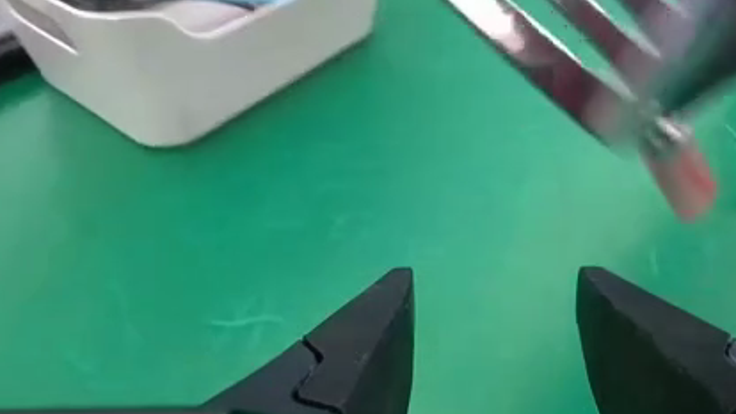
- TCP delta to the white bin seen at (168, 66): Left: 0.141 meters, up: 0.020 meters and forward: 0.176 meters
